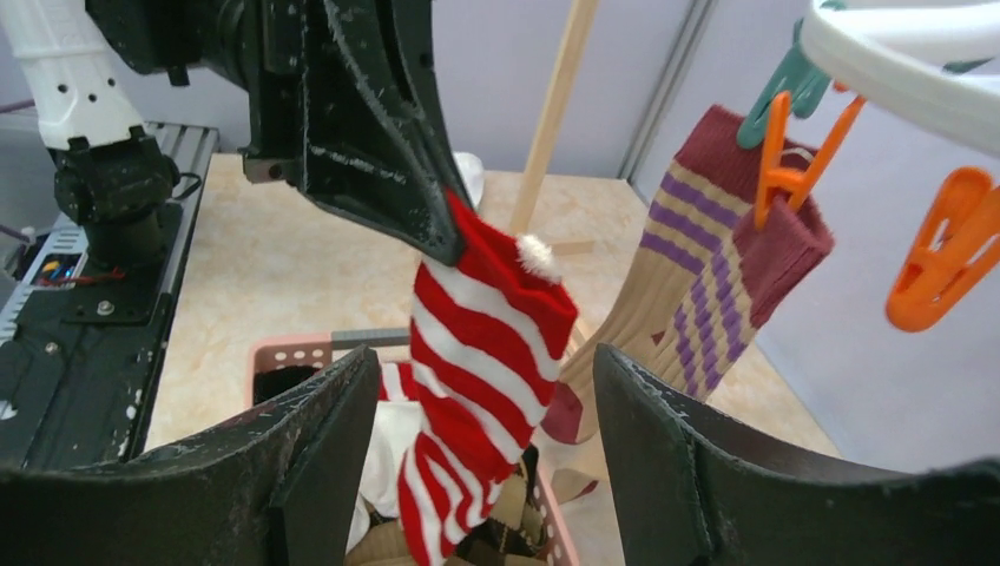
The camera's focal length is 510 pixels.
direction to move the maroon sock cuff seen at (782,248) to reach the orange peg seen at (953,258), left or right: right
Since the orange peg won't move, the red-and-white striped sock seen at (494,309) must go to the right in the image to meet it.
